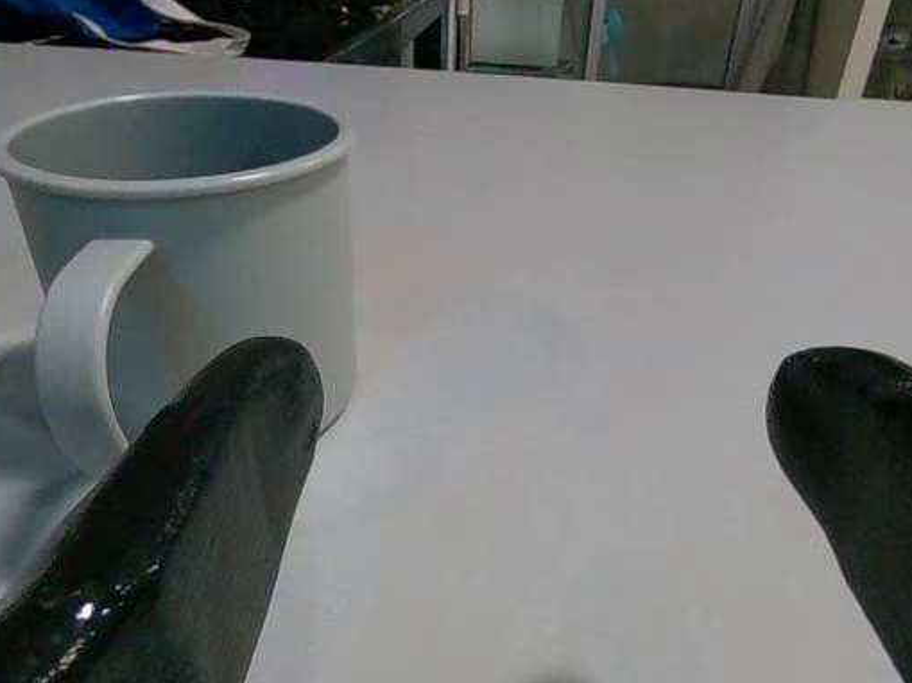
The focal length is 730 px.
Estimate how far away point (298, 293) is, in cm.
17.8
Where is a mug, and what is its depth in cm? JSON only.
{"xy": [185, 216], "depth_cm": 15.1}
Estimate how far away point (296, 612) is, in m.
0.154
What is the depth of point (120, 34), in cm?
79.4
